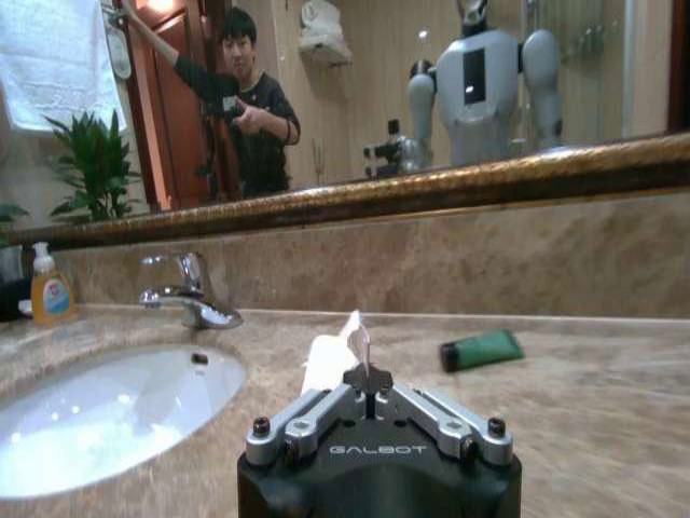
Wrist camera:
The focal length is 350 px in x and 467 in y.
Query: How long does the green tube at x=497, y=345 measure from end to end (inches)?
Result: around 3.8 in
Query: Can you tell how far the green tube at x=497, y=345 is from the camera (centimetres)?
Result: around 42.7 cm
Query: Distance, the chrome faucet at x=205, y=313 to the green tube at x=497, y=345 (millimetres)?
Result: around 518 mm
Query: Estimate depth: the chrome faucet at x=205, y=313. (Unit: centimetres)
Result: around 67.3 cm
